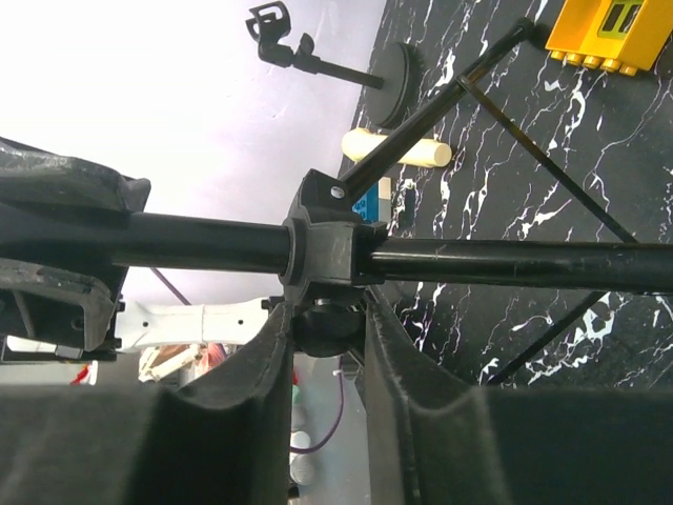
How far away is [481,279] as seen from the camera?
0.424 feet

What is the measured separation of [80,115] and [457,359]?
0.663 m

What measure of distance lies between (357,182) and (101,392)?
6.51 inches

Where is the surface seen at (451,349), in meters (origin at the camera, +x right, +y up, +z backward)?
(0.120, -0.097, -0.430)

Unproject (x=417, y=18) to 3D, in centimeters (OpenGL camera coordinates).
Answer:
(10.7, 31.3, -53.8)

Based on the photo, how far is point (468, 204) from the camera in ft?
1.380

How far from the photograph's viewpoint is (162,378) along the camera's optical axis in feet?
2.408

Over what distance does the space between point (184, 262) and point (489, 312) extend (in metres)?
0.312

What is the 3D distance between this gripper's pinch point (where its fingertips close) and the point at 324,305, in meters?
0.004

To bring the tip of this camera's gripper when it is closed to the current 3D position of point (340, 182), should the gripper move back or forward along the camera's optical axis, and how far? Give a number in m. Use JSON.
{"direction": "forward", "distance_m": 0.031}

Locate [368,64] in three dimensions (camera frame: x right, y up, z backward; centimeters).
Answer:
(5.2, 31.8, -68.0)

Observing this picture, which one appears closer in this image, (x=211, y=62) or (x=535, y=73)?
(x=535, y=73)

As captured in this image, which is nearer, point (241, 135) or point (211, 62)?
point (211, 62)

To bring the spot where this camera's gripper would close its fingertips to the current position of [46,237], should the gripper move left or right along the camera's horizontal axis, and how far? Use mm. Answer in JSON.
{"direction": "left", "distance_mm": 87}

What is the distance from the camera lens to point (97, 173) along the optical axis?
0.113 metres

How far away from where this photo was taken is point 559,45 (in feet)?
0.988

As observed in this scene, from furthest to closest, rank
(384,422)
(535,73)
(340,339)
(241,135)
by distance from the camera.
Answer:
(241,135), (535,73), (340,339), (384,422)

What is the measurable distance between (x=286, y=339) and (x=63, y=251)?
0.079 m

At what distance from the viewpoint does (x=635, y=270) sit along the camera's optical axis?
110 millimetres

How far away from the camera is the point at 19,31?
571 mm

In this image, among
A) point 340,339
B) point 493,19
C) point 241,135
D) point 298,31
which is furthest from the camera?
point 241,135

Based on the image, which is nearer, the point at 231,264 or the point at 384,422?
the point at 384,422

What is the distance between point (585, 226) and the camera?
299mm

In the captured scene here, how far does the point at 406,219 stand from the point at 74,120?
546 mm

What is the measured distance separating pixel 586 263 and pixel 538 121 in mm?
276

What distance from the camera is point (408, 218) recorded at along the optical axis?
0.528m

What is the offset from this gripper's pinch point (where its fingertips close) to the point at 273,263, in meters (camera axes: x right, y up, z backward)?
(-0.022, 0.017, -0.006)
